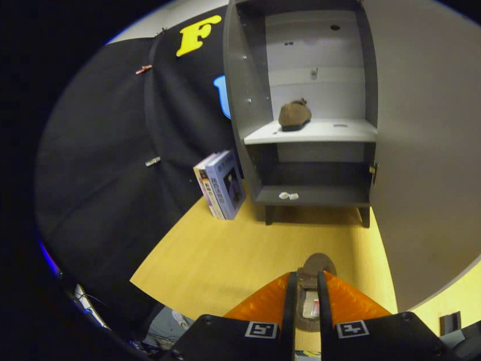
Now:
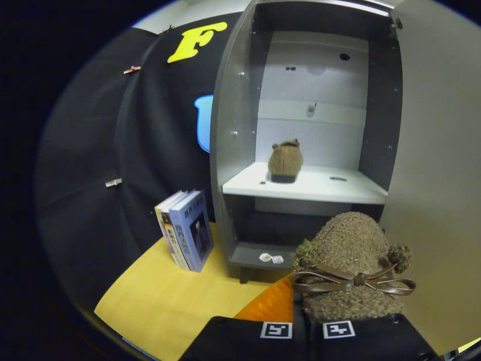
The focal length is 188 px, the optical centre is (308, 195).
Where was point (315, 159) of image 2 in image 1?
[324, 112]
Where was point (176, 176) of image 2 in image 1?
[209, 144]
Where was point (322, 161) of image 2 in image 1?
[331, 114]
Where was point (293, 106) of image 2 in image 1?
[298, 73]
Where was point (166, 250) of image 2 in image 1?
[204, 205]
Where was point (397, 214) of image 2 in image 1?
[386, 151]
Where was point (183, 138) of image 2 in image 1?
[210, 113]
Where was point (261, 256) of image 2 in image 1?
[281, 195]
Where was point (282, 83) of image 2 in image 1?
[284, 56]
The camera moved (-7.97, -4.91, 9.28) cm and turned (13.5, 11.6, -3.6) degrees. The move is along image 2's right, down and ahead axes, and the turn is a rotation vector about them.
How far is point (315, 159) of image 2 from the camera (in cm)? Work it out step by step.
In image 1: (324, 112)
Lens distortion: too large to triangulate
Depth by eye ~ 58.6 cm
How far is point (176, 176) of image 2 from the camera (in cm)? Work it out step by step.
In image 1: (209, 144)
Lens distortion: too large to triangulate
Depth by eye ~ 60.5 cm
